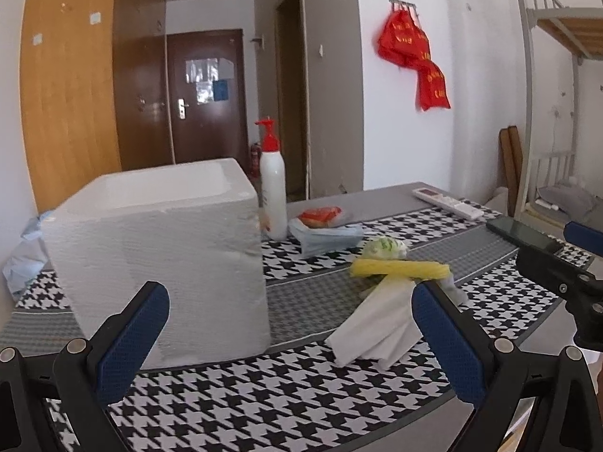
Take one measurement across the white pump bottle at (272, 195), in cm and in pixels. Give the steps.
Real size ≈ 20.0 cm
Edge pixels: (268, 117), (275, 240)
Size in pixels = sqrt((275 - 268)^2 + (240 - 117)^2) = 123 px
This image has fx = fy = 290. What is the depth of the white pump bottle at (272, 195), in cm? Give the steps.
Distance from the camera = focal length * real size / size in pixels = 290 * 20.0 / 123 = 47.2 cm
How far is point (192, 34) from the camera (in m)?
3.284
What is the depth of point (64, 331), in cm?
25.4
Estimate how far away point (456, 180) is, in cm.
182.2
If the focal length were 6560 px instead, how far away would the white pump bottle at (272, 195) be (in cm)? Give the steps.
Distance from the camera = focal length * real size / size in pixels = 6560 * 20.0 / 123 = 1066.7 cm
